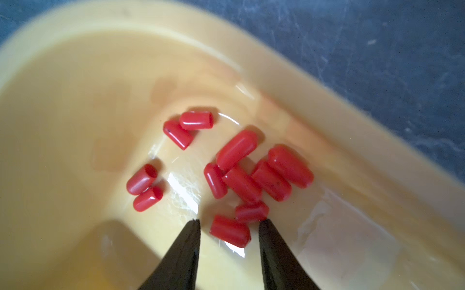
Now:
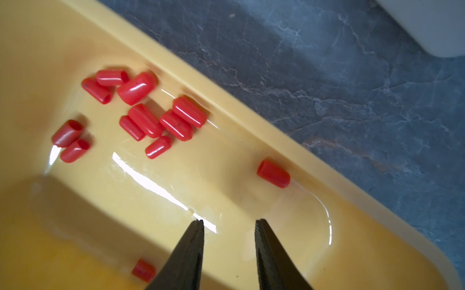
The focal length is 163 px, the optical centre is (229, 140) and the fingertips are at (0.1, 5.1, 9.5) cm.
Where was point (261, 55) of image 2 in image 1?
[411, 93]
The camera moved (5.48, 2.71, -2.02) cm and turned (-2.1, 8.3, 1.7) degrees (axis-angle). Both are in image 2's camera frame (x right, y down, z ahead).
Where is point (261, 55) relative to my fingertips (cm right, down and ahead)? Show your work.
Match in image 1: (411, 93)
Lens distortion: small
Corrected for the turn = (411, 93) rotated by (2.1, -8.3, -1.7) degrees = (365, 89)
Parallax in x = 365 - 261 = 104 px
Pixels from centre = 365 - 229 = 136 px
Depth = (focal length * move right - pixels from centre * move ahead) / parallax = (163 * 5.48 - 136 * (-2.02)) / 104 = (893.24 - (-274.72)) / 104 = 1167.96 / 104 = 11.2 cm
Right of the camera ~ 2.2 cm
Down from the camera ~ -5.4 cm
Offset = (right, down, depth) - fingertips = (2.2, -5.4, 11.2) - (0.1, 5.1, 9.5) = (2.1, -10.5, 1.7) cm
Between the fingers? no
